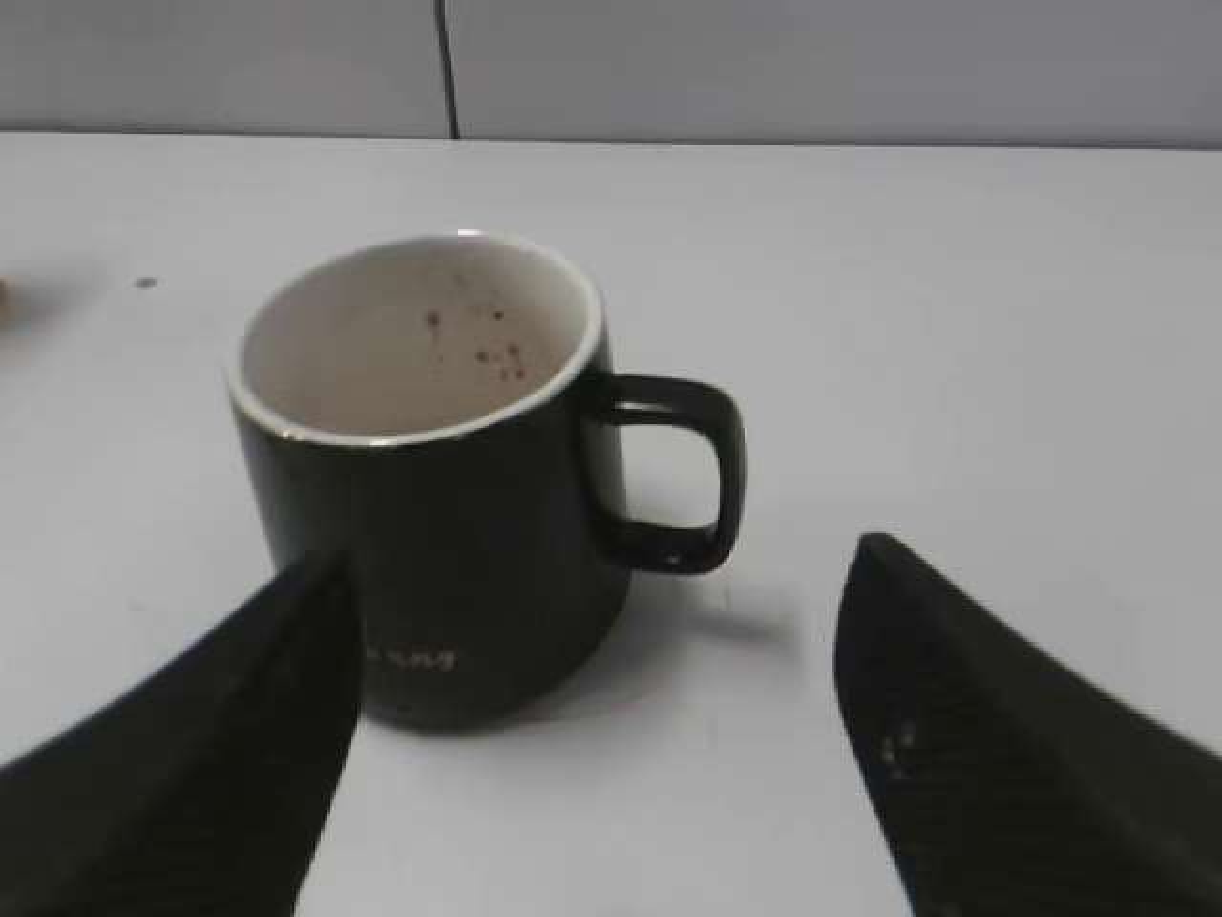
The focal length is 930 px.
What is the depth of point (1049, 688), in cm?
8.5
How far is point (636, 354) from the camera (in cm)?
33.7
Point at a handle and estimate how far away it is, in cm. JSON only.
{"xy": [701, 409], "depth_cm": 20.3}
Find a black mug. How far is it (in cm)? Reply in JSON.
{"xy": [430, 405], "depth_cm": 26.3}
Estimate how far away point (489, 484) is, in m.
0.18
